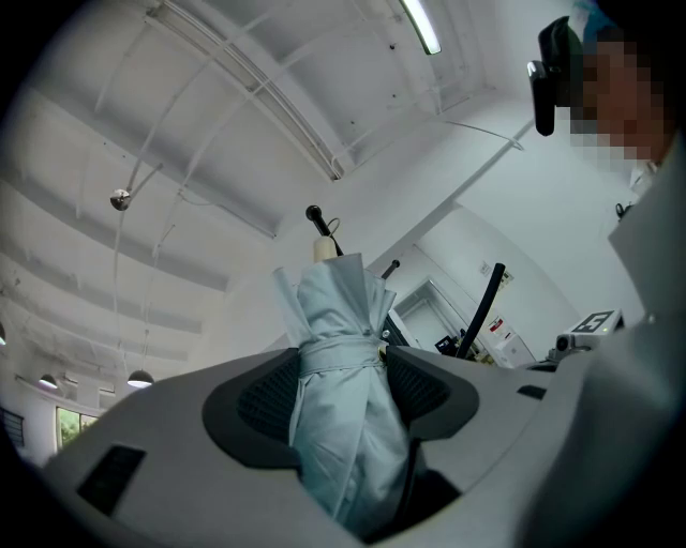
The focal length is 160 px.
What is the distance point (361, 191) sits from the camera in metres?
1.641

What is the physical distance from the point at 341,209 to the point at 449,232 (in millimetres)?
1246

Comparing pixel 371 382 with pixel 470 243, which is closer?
pixel 371 382

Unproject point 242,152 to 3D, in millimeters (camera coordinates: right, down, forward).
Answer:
(-1089, -1317, 1393)

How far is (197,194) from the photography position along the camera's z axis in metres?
1.348

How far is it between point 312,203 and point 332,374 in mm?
2229

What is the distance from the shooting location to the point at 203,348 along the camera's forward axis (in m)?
2.611

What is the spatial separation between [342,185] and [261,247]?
1.501m

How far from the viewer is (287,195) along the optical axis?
199.7 cm

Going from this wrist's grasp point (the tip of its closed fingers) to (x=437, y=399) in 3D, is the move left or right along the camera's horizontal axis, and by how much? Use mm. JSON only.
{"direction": "right", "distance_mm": 31}

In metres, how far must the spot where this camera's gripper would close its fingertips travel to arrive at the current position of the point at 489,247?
1.617

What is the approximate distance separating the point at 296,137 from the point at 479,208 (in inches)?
71.38

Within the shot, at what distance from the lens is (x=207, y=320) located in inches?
111.64

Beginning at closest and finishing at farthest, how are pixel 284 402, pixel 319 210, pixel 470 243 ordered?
1. pixel 284 402
2. pixel 319 210
3. pixel 470 243

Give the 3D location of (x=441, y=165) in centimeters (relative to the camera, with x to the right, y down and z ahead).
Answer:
(95.1, -101.2, 124.3)

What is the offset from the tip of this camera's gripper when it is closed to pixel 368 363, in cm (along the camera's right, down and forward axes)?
(0.7, 0.0, -2.5)

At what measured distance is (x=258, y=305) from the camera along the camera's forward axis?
74.77 inches

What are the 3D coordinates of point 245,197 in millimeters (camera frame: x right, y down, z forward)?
(-1213, -941, 1792)

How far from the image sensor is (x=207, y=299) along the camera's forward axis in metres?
2.552

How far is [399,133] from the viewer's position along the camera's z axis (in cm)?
169.4

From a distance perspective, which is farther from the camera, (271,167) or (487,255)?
(271,167)

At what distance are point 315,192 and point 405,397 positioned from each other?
2374 millimetres

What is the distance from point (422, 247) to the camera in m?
2.891

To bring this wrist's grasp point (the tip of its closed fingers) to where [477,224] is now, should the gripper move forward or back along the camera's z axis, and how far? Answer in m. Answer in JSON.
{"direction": "forward", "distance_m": 0.949}

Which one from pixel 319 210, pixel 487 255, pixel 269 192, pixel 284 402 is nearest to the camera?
pixel 284 402

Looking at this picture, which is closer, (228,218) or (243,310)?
(228,218)

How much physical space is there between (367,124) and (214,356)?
4.256 metres
